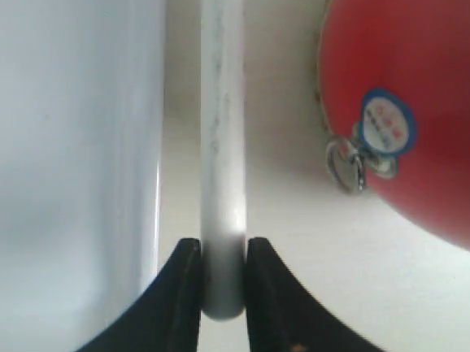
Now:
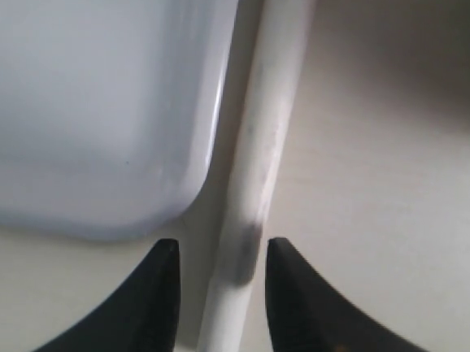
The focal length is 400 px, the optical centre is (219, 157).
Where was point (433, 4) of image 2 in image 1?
[291, 126]
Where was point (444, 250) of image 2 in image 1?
[351, 287]
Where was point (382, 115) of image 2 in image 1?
[281, 205]
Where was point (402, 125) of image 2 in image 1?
[296, 207]
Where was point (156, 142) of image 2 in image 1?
[120, 271]
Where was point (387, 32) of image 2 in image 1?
[267, 150]
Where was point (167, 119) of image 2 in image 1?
[125, 250]
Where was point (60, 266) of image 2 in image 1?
out of view
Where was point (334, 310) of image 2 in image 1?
on the gripper
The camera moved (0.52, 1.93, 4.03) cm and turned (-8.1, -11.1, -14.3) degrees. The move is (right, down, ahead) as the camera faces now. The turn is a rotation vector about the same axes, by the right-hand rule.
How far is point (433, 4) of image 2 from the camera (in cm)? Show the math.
Same point in image 1: (291, 126)
Lens distortion: small
With the camera's turn undone = (291, 126) rotated by (8.1, 11.1, 14.3) degrees = (390, 96)
Parallax in y = 96 - 4 = 92 px
Pixels from centre = 96 - 157 = -61 px
Depth = (focal length × move down - pixels from centre × move ahead) / parallax = (400 × 1.93 - (-61) × 4.03) / 92 = (772 - (-245.83)) / 92 = 1017.83 / 92 = 11.1 cm
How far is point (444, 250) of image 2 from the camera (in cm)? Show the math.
Same point in image 1: (351, 287)
Lens distortion: small
With the camera's turn undone = (351, 287) rotated by (8.1, 11.1, 14.3) degrees = (403, 274)
Parallax in x = 403 - 444 = -41 px
Pixels from centre = 403 - 219 = 184 px
Depth = (focal length × move right - pixels from centre × move ahead) / parallax = (400 × 0.52 - 184 × 4.03) / (-41) = (208 - 741.52) / (-41) = -533.52 / (-41) = 13.0 cm
